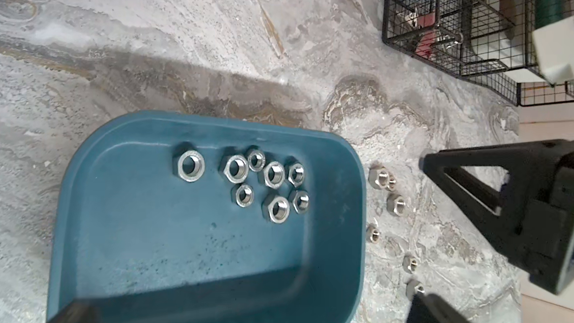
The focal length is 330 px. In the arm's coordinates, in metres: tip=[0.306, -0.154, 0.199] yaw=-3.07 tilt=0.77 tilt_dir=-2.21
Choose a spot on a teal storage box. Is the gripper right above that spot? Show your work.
Teal storage box: at (221, 292)
Where the gripper would land: (123, 211)
Gap right in the image ≈ 0.083 m
Gap up in the image ≈ -0.073 m
Image right, in the arm's axes = (cos(yaw), sin(yaw)) = (cos(-3.07), sin(-3.07)) = (-0.997, -0.072)
Image up, in the arm's axes = (-sin(yaw), cos(yaw)) = (0.072, -0.997)
Move = gap right × image right + gap up × image up = 0.083 × (-0.997, -0.072) + (-0.073) × (0.072, -0.997) = (-0.088, 0.067) m
New position = tip + move = (0.306, -0.154) + (-0.088, 0.067) = (0.218, -0.087) m
Distance to move = √((-0.088)² + 0.067²) = 0.111 m
Lined up (within 0.02 m)? 0.111 ≥ 0.02, so no
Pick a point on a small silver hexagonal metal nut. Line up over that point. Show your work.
Small silver hexagonal metal nut: at (244, 194)
Where the gripper would land: (123, 211)
Gap right in the image ≈ 0.105 m
Gap up in the image ≈ 0.005 m
Image right, in the arm's axes = (cos(yaw), sin(yaw)) = (cos(-3.07), sin(-3.07)) = (-0.997, -0.072)
Image up, in the arm's axes = (-sin(yaw), cos(yaw)) = (0.072, -0.997)
Move = gap right × image right + gap up × image up = 0.105 × (-0.997, -0.072) + 0.005 × (0.072, -0.997) = (-0.104, -0.013) m
New position = tip + move = (0.306, -0.154) + (-0.104, -0.013) = (0.202, -0.167) m
Distance to move = √((-0.104)² + (-0.013)²) = 0.105 m
Already lined up (within 0.02 m)? 0.105 ≥ 0.02, so no
